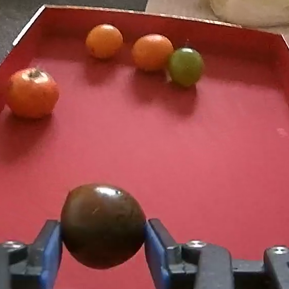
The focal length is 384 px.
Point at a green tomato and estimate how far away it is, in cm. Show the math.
Position in the image: (185, 67)
Opposite edges: (168, 59), (201, 75)
Span in the image = √((201 − 168)² + (75 − 59)²) = 37 px
Real span ≈ 3.0 cm
Depth = focal length × real span ÷ span in the image = 384 × 3.0 ÷ 37 = 31.1 cm
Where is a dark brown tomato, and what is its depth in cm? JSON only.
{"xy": [103, 225], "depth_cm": 13.6}
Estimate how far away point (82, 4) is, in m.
0.442
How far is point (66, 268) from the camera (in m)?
0.191
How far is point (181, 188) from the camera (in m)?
0.234
